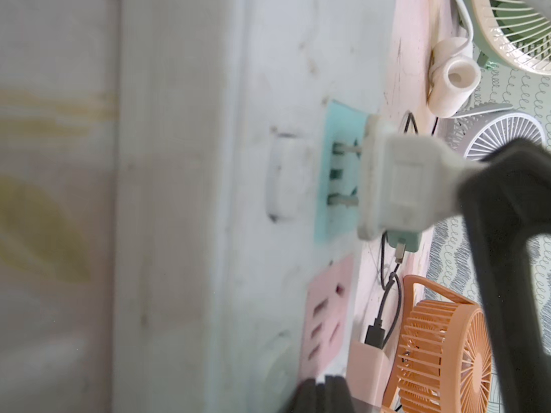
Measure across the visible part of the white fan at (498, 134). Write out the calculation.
Actual span ≈ 11.6 cm
Edges: (459, 143), (541, 125)
Span in the image = sqrt((541 - 459)^2 + (143 - 125)^2) = 84 px
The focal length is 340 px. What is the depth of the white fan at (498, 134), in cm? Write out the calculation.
Depth = focal length * actual span / span in the image = 340 * 11.6 / 84 = 47.0 cm
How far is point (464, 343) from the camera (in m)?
0.33
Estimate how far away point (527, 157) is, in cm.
6.7
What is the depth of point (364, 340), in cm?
27.0
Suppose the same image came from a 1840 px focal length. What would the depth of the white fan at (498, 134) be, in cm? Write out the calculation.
Depth = focal length * actual span / span in the image = 1840 * 11.6 / 84 = 254.1 cm
